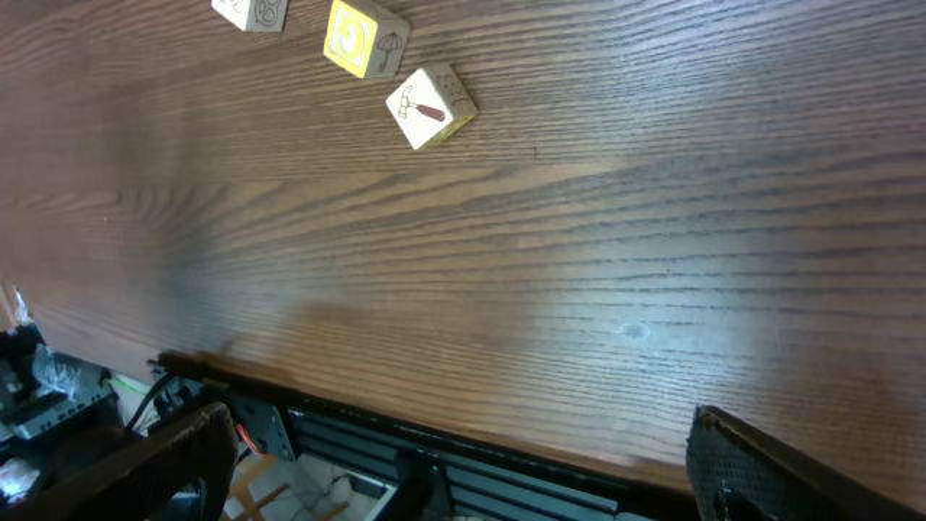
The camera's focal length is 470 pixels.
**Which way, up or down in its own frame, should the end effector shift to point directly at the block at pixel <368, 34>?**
Up.

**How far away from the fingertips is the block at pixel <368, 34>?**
Around 20.7 cm.

